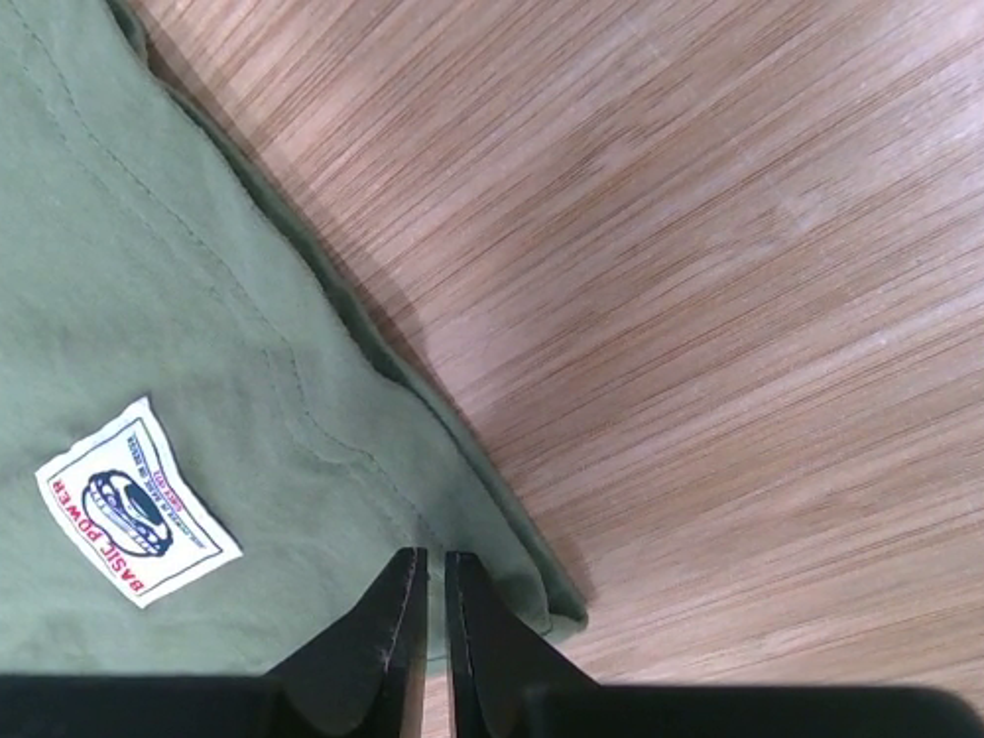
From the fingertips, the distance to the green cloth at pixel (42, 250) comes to 100 millimeters.
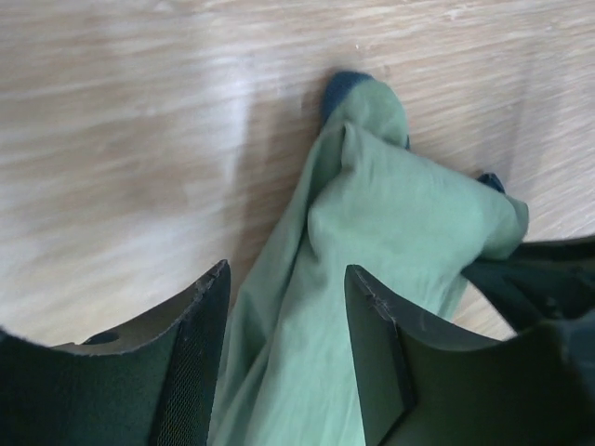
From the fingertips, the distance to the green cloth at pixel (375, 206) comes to 63 millimeters.
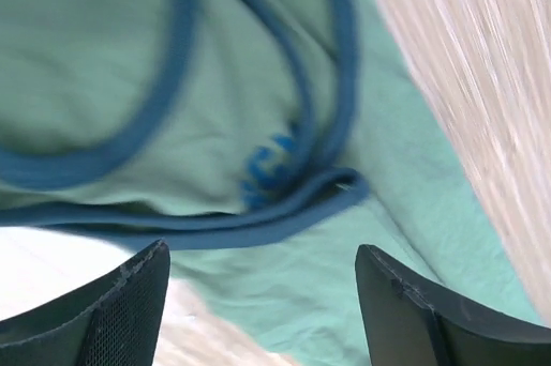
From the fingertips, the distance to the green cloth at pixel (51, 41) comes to 146 millimeters.
